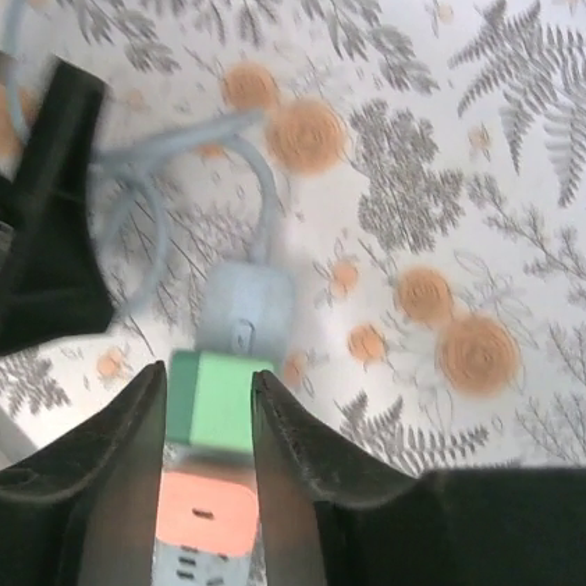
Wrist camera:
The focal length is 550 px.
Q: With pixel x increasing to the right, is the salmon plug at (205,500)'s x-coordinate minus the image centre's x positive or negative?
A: negative
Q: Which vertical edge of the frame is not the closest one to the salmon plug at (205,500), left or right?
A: right
